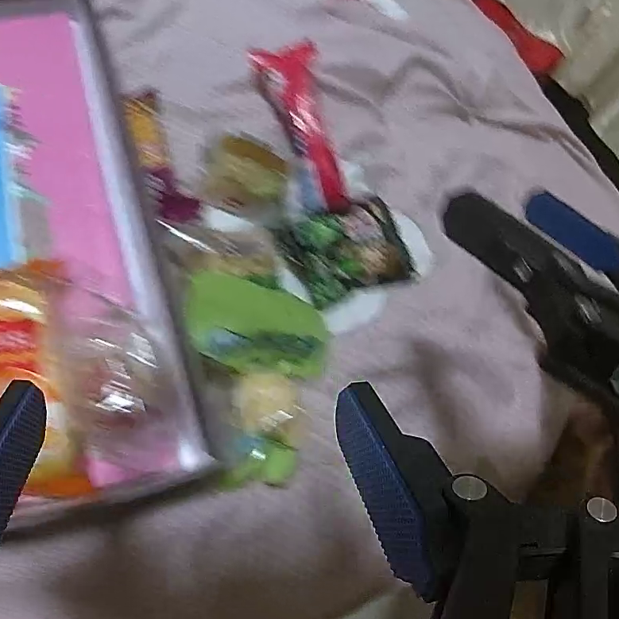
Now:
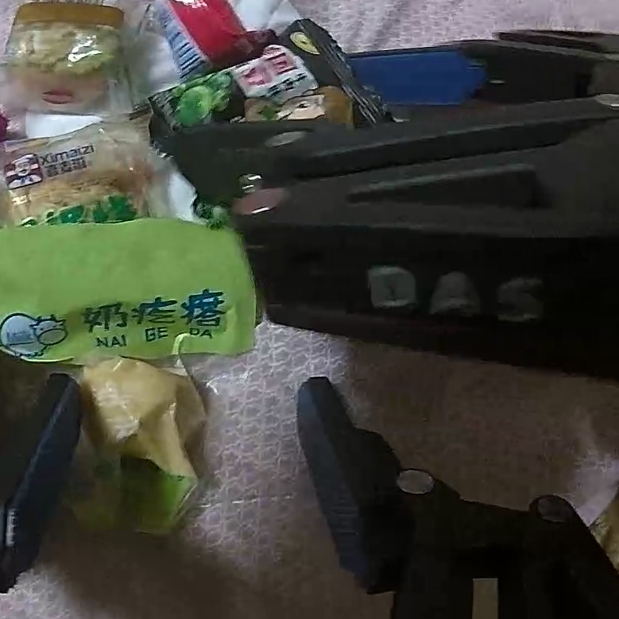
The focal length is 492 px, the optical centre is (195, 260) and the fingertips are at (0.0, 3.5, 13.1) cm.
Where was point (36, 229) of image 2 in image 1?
[245, 285]
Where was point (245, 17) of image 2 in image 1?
[348, 185]
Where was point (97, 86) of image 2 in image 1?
[260, 204]
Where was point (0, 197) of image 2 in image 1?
[200, 256]
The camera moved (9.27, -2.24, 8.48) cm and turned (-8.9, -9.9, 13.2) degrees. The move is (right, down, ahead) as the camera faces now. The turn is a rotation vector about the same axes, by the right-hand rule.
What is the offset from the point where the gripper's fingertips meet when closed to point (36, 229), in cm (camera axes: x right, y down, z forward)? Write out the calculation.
Same point in image 1: (245, 285)
Lens distortion: small
With the camera's turn undone = (245, 285) rotated by (8.9, 9.9, -13.2) degrees = (329, 186)
Parallax in x = 329 - 36 = 293 px
Pixels from centre = 329 - 195 = 134 px
Depth = (focal length * move right - pixels from centre * move ahead) / parallax = (492 * 9.27 - 134 * 8.48) / 293 = (4560.84 - 1136.32) / 293 = 3424.52 / 293 = 11.7 cm
Right of the camera = (x - centre x) * depth / focal length = (36 - 195) * 11.7 / 492 = -3.8 cm
Down from the camera = (y - centre y) * depth / focal length = (229 - 260) * 11.7 / 492 = -0.7 cm
From the fingertips = (right, down, depth) - fingertips = (-3.8, -0.7, 11.7) - (0.0, 3.5, 13.1) = (-3.8, -4.2, -1.4) cm
Is that point where the fingertips would close? no
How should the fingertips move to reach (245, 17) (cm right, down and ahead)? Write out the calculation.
Same point in image 1: (348, 185)
Lens distortion: large, but it has little effect on this depth
With the camera's turn undone = (348, 185) rotated by (8.9, 9.9, -13.2) degrees = (422, 48)
Parallax in x = 422 - 245 = 177 px
Pixels from centre = 422 - 195 = 227 px
Depth = (focal length * move right - pixels from centre * move ahead) / parallax = (492 * 9.27 - 227 * 8.48) / 177 = (4560.84 - 1924.96) / 177 = 2635.88 / 177 = 14.9 cm
Right of the camera: about 1.7 cm
Down from the camera: about -8.1 cm
From the fingertips = (right, down, depth) - fingertips = (1.7, -8.1, 14.9) - (0.0, 3.5, 13.1) = (1.7, -11.6, 1.8) cm
Is that point where the fingertips would close? no
